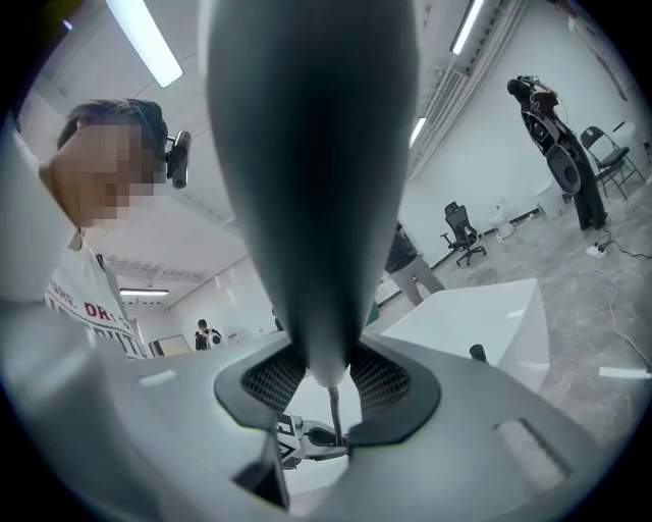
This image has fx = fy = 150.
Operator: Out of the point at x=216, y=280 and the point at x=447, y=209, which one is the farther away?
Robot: the point at x=216, y=280
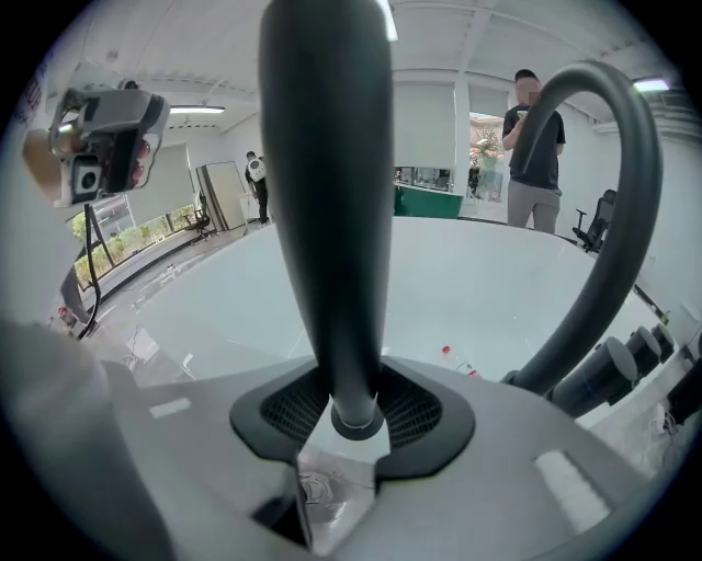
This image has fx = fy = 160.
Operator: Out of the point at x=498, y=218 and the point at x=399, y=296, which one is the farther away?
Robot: the point at x=498, y=218
